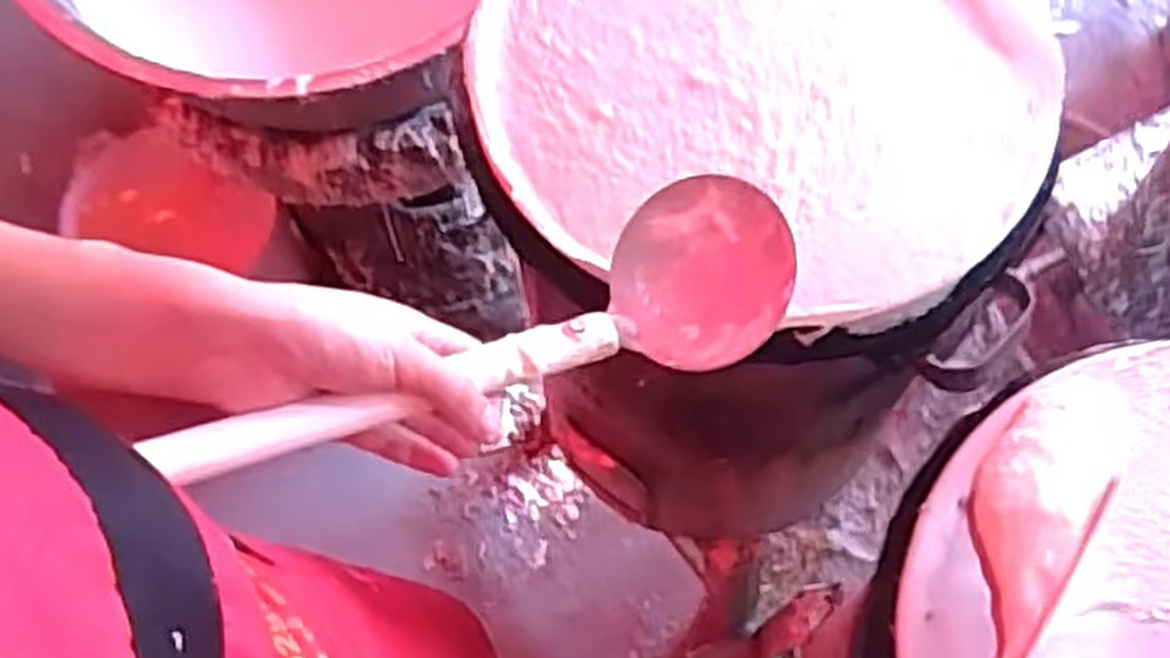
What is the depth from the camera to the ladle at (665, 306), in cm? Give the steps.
Opposite edges: (167, 479), (764, 192)
Real size across the line of sight ~ 29.5 cm
Apparent size = sqrt((764 - 167)**2 + (479 - 192)**2) = 662 px
Focal length ~ 1030 px
Depth = focal length * real size / apparent size = 1030 * 29.5 / 662 = 45.9 cm
